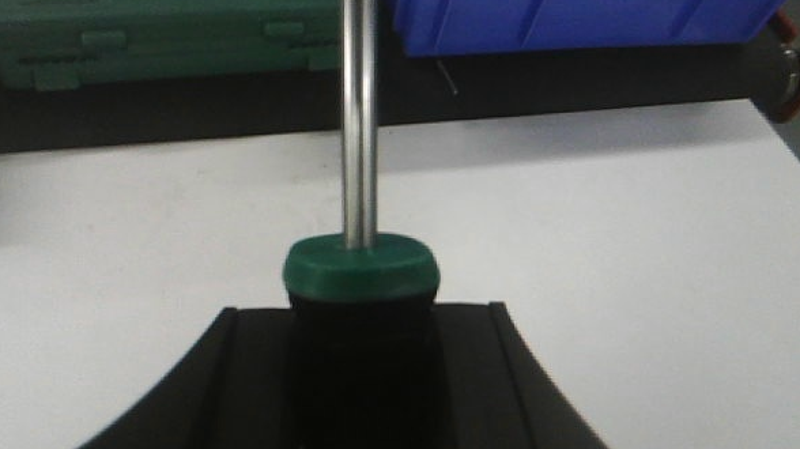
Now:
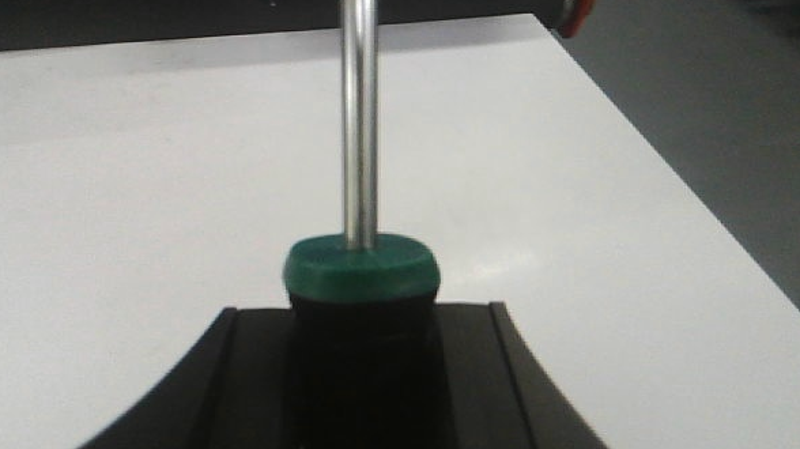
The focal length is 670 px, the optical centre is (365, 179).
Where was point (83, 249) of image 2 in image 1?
out of view
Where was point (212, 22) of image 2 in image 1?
[381, 108]
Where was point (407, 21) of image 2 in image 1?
[607, 107]
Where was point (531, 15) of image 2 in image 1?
[747, 100]
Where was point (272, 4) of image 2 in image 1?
[451, 88]
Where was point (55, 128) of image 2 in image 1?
[210, 261]
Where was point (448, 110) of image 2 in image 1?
[668, 245]
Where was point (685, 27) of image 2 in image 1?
out of view
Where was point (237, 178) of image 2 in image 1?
hidden
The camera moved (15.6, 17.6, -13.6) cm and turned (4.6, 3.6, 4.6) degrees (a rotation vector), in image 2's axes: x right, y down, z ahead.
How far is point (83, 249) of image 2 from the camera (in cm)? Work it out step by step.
Match in image 1: out of view, so can't triangulate
Depth by eye ~ 58.2 cm
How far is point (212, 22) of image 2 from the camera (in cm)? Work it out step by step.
Match in image 1: (381, 108)
Lens distortion: small
Without the rotation = (381, 108) rotated by (-4.6, -3.6, -4.6) degrees = (335, 163)
Shift in y = 163 - 22 = 141 px
Pixels from centre = 163 - 179 = -16 px
Depth = (focal length * move down - pixels from centre * move ahead) / shift = (670 * 17.6 - (-16) * (-13.6)) / 141 = (11792 - 217.6) / 141 = 11574.4 / 141 = 82.1 cm
